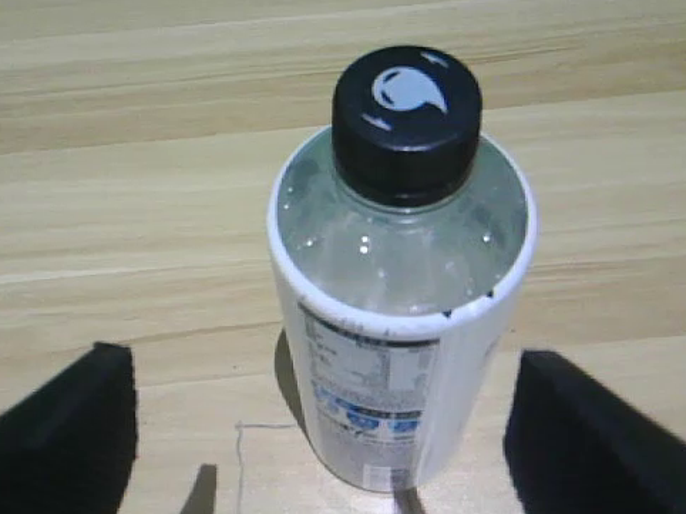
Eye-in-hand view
> Is the spot at pixel x=384, y=433 more distant from the camera than 38 centimetres? Yes or no?
No
> I need the actual distance from the spot at pixel x=340, y=117 to the spot at pixel x=54, y=4, not the on-screen one.
About 38.4 centimetres
> what's the real distance the spot at pixel x=313, y=261 to the spot at pixel x=513, y=66
About 28.9 centimetres
